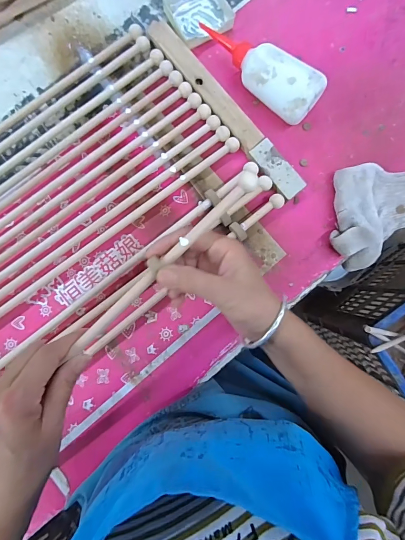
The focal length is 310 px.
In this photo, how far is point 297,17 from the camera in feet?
1.367

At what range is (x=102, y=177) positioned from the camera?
402 mm

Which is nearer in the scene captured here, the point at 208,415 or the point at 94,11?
the point at 208,415

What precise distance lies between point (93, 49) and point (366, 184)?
404mm

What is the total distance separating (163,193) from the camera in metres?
0.403

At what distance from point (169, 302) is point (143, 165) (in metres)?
0.184

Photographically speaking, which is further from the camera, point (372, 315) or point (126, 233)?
point (372, 315)

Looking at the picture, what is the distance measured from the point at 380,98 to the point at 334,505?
18.43 inches

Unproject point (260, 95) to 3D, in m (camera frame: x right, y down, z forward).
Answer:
(0.073, -0.221, 0.383)

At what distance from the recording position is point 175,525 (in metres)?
0.236

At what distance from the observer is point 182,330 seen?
404 mm

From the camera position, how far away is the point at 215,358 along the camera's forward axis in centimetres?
40.2

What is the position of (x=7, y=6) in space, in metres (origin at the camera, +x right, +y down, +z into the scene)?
(-0.264, -0.358, 0.394)

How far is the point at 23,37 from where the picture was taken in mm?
403

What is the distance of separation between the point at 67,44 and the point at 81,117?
10.5 centimetres

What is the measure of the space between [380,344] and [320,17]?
23.18 inches

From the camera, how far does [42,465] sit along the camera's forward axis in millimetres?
264

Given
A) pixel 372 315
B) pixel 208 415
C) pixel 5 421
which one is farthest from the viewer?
pixel 372 315

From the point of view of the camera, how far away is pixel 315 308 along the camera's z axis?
0.992 metres

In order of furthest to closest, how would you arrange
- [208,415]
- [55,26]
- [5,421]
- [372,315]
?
1. [372,315]
2. [55,26]
3. [208,415]
4. [5,421]

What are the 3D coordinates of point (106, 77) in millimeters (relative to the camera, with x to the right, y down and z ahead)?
(-131, -262, 404)

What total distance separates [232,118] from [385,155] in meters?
0.214

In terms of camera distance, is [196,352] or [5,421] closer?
[5,421]
